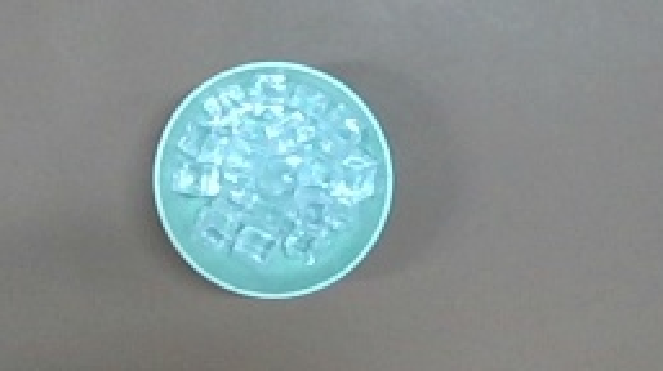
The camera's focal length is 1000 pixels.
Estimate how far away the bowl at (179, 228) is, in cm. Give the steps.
Real size ≈ 13.7 cm
Edges: (153, 180), (393, 180)
Apparent size = 393 − 153 = 240 px
Depth = focal length × real size / apparent size = 1000 × 13.7 / 240 = 57.1 cm
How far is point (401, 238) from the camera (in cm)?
62.4
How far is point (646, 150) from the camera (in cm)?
61.8
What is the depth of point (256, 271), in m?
0.590
